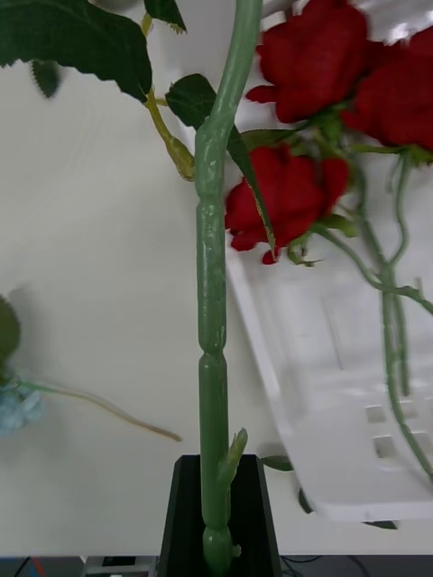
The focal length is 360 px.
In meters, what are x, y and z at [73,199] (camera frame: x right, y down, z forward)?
(-0.144, -0.094, 0.367)

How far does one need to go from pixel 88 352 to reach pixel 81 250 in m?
0.119

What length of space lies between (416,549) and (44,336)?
0.466 meters

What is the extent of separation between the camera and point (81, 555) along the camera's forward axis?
50.2cm

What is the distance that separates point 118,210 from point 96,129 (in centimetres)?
8.0

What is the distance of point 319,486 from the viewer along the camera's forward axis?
0.852ft

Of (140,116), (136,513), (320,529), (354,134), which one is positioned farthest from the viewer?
(136,513)

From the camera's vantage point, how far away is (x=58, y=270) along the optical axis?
0.393 metres

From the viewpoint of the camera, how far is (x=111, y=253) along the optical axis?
37.1cm

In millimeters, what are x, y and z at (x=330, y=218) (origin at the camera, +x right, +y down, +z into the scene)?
(81, -49, 243)

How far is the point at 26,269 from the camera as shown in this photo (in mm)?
404

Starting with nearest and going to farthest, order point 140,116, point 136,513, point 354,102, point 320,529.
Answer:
point 354,102
point 140,116
point 320,529
point 136,513

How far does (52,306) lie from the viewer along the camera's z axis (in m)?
0.407

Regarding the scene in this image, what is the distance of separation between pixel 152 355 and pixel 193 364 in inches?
1.88

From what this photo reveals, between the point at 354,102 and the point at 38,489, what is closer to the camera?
the point at 354,102

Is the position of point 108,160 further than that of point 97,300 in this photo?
No

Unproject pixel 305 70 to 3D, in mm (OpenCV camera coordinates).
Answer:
(59, -140, 224)

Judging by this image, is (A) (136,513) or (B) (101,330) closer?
(B) (101,330)

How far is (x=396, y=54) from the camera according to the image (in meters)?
0.212

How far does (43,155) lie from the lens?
1.190 ft

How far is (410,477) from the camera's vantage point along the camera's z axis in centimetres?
24.3

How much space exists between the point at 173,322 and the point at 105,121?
8.20 inches

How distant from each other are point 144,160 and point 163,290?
128mm
